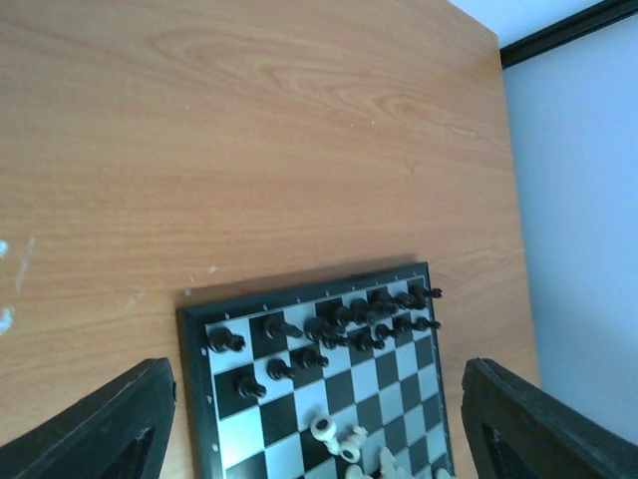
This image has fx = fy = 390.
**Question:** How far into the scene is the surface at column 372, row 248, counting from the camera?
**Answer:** 40.1 centimetres

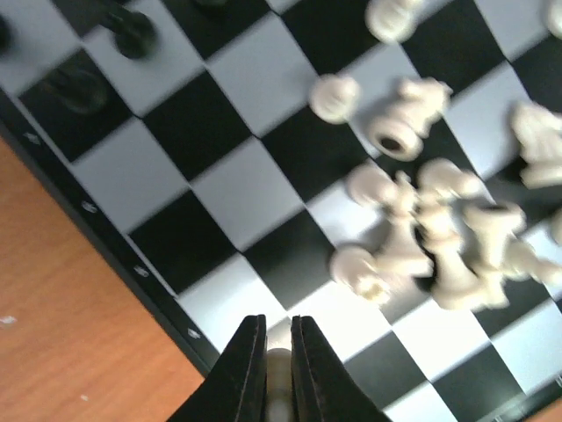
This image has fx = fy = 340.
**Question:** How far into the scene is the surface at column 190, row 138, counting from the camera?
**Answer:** 12.8 centimetres

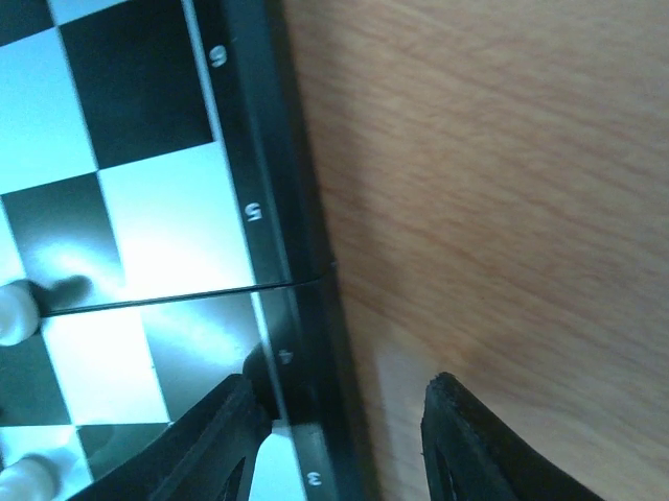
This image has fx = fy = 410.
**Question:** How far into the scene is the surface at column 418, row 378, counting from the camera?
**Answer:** 10.1 centimetres

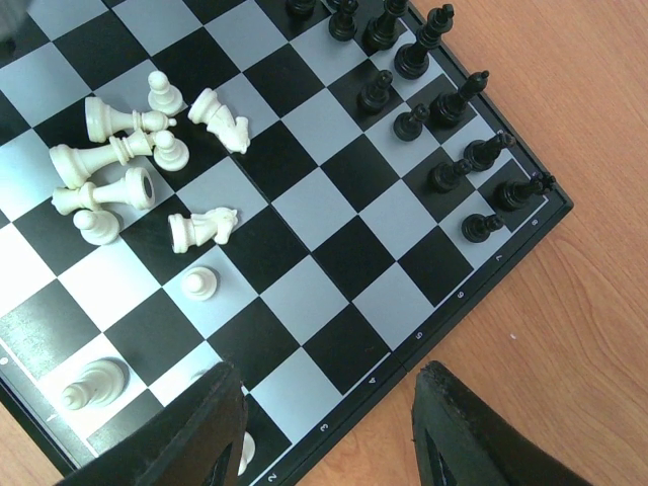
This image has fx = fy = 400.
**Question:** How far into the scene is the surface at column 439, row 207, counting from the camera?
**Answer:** 21.5 centimetres

